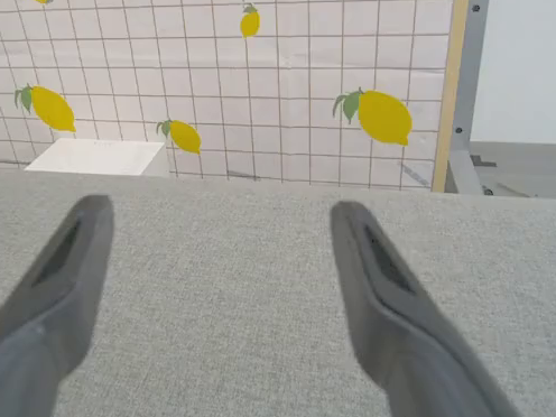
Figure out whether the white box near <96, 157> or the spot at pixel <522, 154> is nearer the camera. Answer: the white box near <96, 157>
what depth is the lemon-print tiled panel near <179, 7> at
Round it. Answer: 84 cm
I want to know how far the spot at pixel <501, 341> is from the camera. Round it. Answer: 27 cm
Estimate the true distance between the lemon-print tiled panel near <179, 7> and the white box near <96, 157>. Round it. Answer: 30 cm
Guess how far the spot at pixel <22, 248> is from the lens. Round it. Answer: 34 cm
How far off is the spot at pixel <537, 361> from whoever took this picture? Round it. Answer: 26 cm
